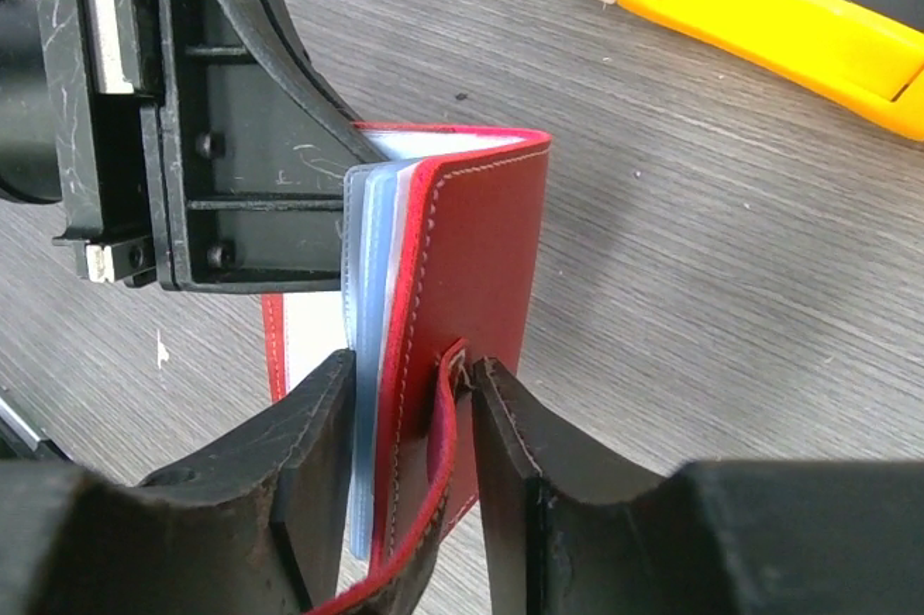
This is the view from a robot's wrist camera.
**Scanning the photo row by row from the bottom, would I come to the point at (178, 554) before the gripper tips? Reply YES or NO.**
YES.

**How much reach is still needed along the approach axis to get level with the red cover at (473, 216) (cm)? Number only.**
2.0

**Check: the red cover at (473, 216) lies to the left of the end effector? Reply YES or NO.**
NO.

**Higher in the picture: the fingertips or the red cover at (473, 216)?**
The red cover at (473, 216).

